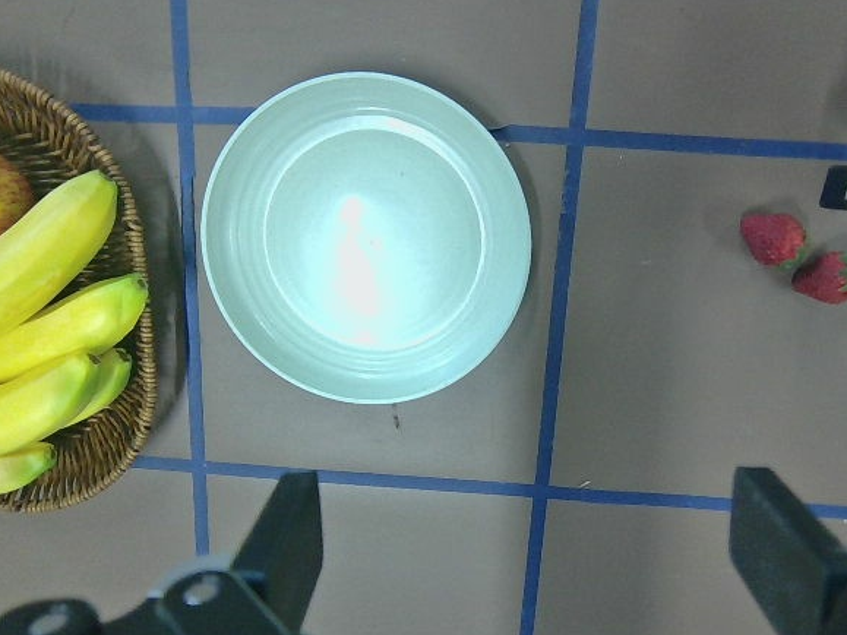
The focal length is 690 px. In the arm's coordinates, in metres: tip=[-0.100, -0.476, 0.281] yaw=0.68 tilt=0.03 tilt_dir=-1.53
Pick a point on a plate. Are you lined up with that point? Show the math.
Plate: pixel (367, 236)
Going straight down, the gripper lands at: (512, 281)
Gap right in the image ≈ -0.090 m
Gap up in the image ≈ 0.027 m
Image right, in the arm's axes = (cos(yaw), sin(yaw)) = (cos(0.68), sin(0.68)) = (0.778, 0.629)
Image up, in the arm's axes = (-sin(yaw), cos(yaw)) = (-0.629, 0.778)
Move = gap right × image right + gap up × image up = -0.090 × (0.778, 0.629) + 0.027 × (-0.629, 0.778) = (-0.087, -0.036) m
Goal = tip + move = (-0.100, -0.476) + (-0.087, -0.036) = (-0.187, -0.512) m
Length of the move = √((-0.087)² + (-0.036)²) = 0.094 m
Lined up (within 0.02 m)? 0.094 ≥ 0.02, so no
